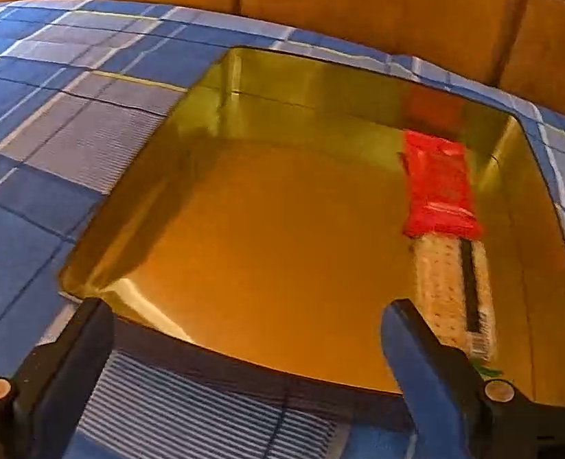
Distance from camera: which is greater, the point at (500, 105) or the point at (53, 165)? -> The point at (500, 105)
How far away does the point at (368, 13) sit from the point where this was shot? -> 50.6 cm
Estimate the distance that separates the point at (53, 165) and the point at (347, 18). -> 42.2 cm
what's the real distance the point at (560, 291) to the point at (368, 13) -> 43.7 cm
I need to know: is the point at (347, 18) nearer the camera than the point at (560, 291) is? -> No
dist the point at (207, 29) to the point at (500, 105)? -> 38.2 cm
